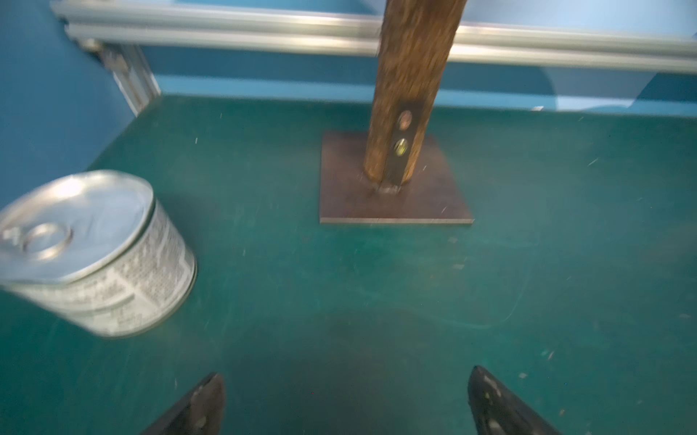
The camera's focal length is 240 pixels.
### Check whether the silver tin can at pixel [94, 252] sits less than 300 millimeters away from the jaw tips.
yes

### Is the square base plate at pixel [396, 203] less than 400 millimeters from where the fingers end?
yes

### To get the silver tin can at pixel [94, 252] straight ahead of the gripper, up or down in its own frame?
up

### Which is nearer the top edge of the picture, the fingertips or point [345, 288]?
point [345, 288]

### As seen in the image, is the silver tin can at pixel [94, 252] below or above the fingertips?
above

